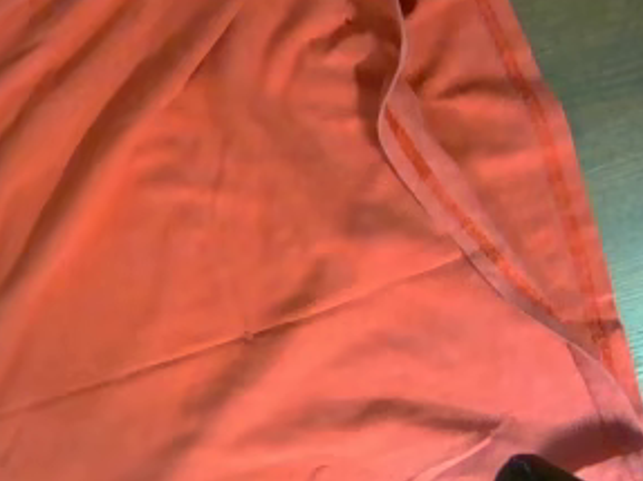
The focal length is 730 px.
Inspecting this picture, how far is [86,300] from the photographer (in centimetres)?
39.8

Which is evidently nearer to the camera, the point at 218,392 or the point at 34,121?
the point at 34,121

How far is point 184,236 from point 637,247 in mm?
226

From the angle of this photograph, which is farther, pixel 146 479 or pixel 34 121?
pixel 146 479

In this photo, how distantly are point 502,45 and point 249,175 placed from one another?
13.8cm

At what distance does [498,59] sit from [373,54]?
60 millimetres

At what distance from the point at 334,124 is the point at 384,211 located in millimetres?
52

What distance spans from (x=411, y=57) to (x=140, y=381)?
227 mm

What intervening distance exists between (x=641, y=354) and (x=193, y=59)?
272 mm

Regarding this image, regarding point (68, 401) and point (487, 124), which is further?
point (68, 401)

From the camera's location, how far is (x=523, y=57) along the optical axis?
379mm

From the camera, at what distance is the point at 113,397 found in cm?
40.8

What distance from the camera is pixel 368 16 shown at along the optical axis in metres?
0.37

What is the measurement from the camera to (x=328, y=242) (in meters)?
0.39

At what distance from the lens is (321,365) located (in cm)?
40.4

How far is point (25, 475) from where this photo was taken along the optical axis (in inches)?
16.38

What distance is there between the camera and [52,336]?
15.81 inches

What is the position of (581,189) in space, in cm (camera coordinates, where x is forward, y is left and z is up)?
(39.1, -12.4, 2.6)

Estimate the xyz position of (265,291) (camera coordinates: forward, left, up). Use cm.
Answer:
(39.7, 3.2, -2.8)

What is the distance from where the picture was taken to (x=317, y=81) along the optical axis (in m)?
0.38

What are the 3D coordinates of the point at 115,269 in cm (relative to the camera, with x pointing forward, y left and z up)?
(39.5, 11.5, -1.7)
